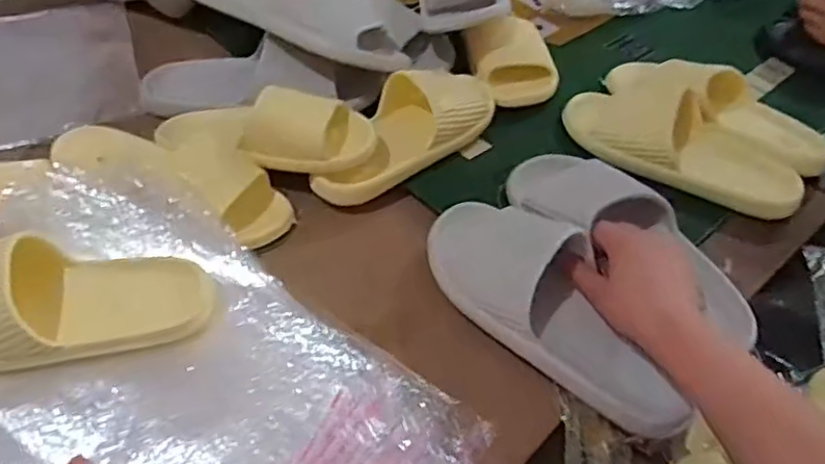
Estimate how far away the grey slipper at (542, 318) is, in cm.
55.4
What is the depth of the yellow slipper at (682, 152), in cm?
72.2
